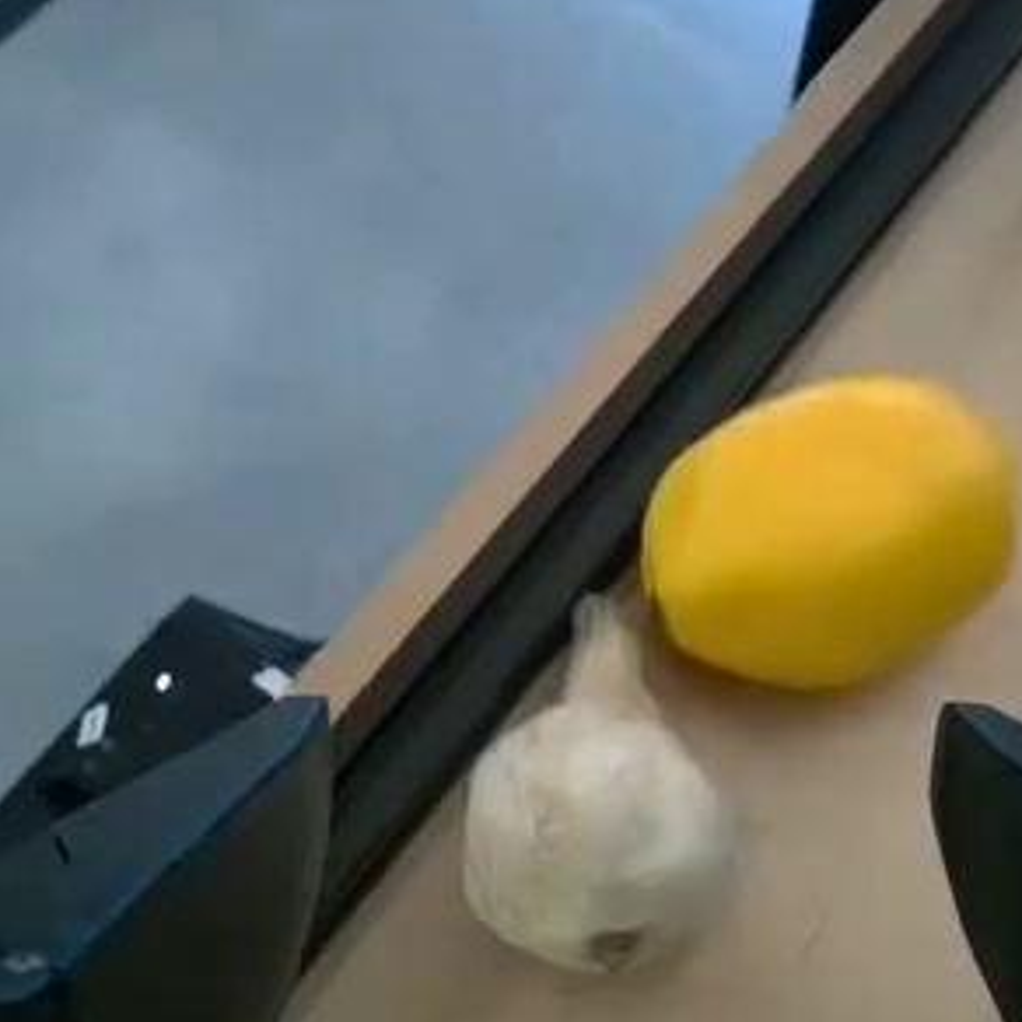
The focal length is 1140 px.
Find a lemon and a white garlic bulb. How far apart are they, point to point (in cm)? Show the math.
Lemon: pixel (831, 533), depth ≈ 18.2 cm
White garlic bulb: pixel (593, 831), depth ≈ 16.6 cm
Gap in the image plane ≈ 5.9 cm
Depth gap = 18.2 - 16.6 = 1.6 cm
Total distance = √(gap in the image plane² + depth gap²) = √(5.9² + 1.6²) = 6.1 cm
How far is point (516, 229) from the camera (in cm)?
132.9
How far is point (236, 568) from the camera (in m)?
1.181
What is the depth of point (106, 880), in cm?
7.3
